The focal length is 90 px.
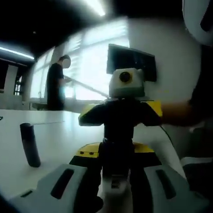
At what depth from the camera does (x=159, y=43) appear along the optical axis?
1060 millimetres

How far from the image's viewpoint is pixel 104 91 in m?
1.488

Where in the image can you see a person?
(55,86)

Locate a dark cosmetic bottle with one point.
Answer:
[31, 146]

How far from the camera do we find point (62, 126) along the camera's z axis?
1.489 feet

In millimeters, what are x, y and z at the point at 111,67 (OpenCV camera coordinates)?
(55, -405, 927)

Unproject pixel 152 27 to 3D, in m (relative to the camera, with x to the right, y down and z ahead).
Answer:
(0.813, -1.442, 1.099)

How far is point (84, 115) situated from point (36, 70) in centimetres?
429.1

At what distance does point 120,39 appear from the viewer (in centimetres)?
140.6

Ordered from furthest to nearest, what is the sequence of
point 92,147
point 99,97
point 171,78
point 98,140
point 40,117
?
point 99,97 → point 171,78 → point 40,117 → point 98,140 → point 92,147

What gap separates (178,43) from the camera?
90.8 cm

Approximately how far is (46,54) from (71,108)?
269.6 cm

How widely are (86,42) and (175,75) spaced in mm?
1959

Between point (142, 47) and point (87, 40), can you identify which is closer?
point (142, 47)

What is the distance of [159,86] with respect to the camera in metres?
1.085

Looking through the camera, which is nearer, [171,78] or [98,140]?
[98,140]

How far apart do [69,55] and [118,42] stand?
50.03 inches

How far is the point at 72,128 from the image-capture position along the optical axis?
1.476ft

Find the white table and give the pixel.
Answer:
[2, 146]

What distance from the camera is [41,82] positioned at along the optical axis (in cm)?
252.7
